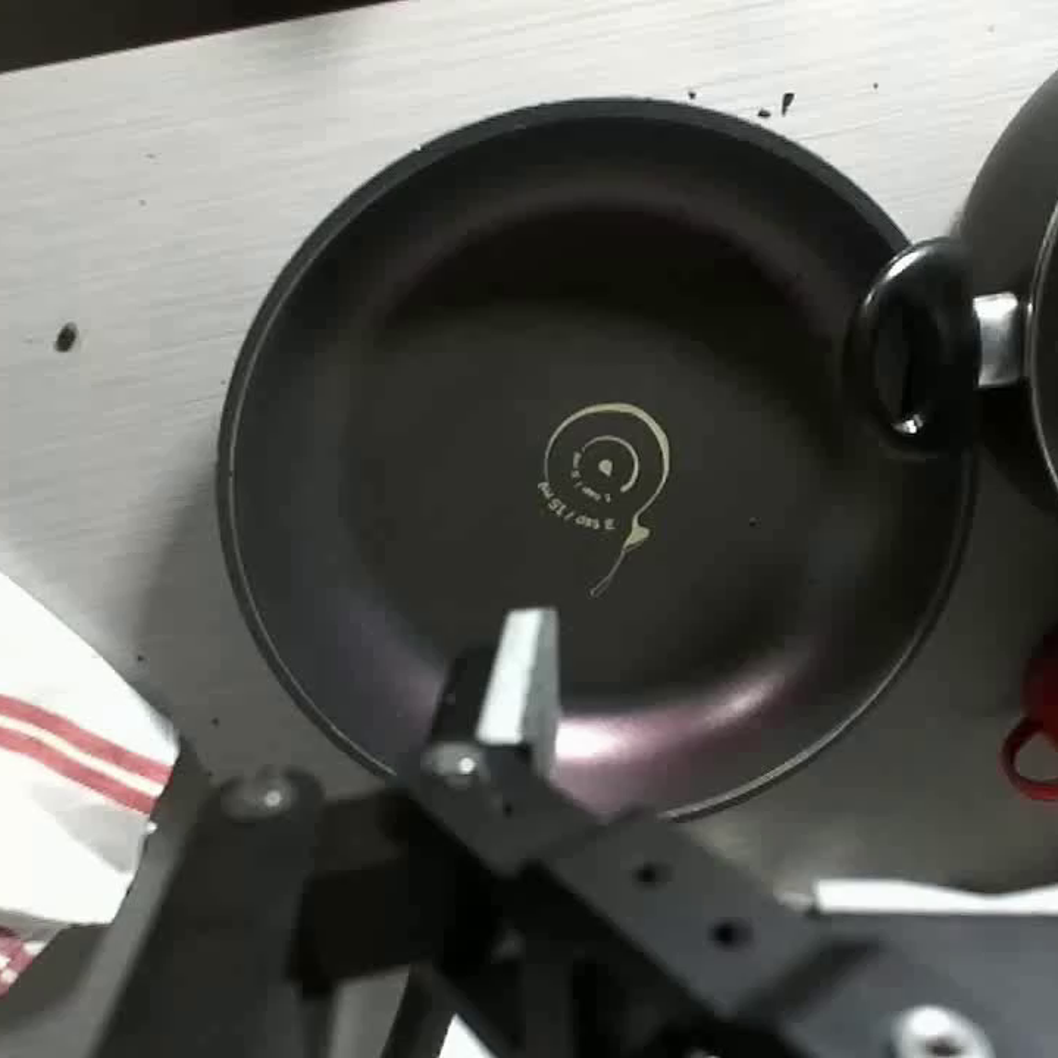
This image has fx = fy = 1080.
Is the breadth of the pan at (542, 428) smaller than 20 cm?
no

